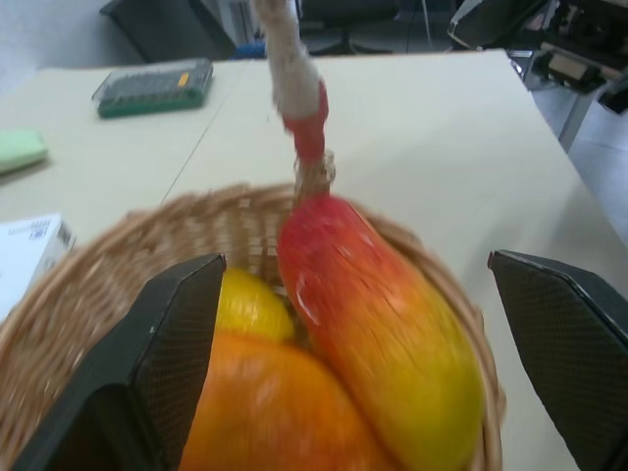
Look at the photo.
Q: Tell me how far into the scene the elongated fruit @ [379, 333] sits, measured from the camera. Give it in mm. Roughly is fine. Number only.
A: 130
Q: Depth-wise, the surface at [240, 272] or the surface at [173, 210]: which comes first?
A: surface at [173, 210]
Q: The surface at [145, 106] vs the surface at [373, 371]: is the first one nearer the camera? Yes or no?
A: No.
